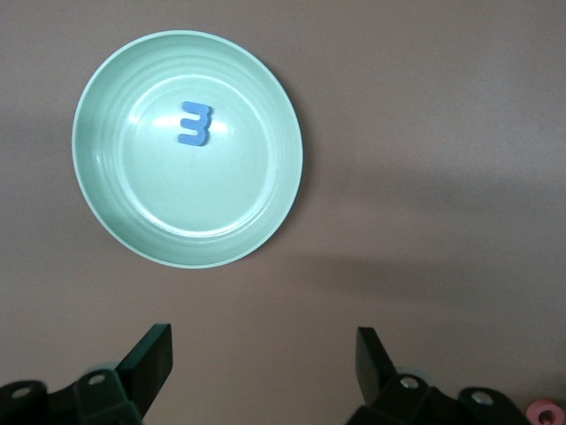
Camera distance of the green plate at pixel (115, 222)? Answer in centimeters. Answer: around 31.2 centimeters
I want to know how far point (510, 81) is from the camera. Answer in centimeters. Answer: around 29.0 centimeters
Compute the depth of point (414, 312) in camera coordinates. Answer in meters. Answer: around 0.339 meters
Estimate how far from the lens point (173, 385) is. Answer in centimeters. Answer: around 37.0 centimeters
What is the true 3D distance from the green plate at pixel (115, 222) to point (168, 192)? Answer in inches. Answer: around 2.2 inches
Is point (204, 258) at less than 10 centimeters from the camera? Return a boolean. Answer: false
